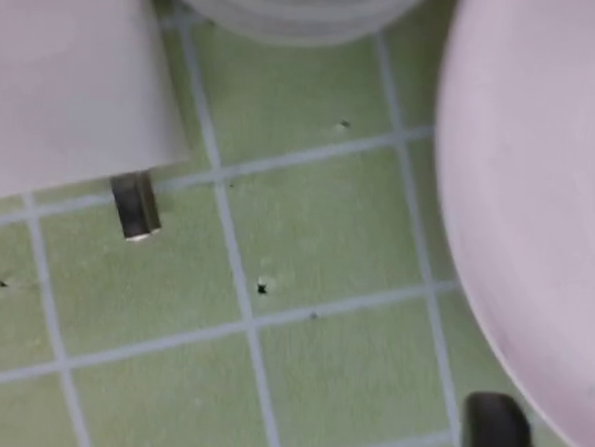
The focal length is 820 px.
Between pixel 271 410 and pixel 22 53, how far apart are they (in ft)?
0.34

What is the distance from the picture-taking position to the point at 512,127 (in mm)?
210

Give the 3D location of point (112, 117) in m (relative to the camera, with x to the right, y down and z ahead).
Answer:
(-0.041, -0.024, 0.188)

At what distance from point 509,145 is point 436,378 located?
2.50 inches

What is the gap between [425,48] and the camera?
21.0cm

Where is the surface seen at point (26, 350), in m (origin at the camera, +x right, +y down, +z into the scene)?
(-0.069, 0.033, 0.216)

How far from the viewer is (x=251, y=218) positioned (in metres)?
0.21

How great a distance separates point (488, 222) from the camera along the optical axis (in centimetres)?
21.1

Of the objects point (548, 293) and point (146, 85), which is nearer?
point (146, 85)

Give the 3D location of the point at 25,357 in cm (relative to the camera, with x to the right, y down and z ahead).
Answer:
(-7.0, 3.5, 21.6)

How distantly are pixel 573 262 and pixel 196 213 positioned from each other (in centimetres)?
9.8

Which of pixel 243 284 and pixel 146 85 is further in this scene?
pixel 243 284

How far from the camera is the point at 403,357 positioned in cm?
21.2

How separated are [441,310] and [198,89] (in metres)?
0.09

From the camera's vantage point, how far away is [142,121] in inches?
7.40

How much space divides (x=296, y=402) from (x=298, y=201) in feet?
0.17

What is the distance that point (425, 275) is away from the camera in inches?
8.33

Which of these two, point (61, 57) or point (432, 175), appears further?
point (432, 175)

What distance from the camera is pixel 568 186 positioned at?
210 mm

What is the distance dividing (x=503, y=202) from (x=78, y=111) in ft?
0.35

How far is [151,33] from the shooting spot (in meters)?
0.19
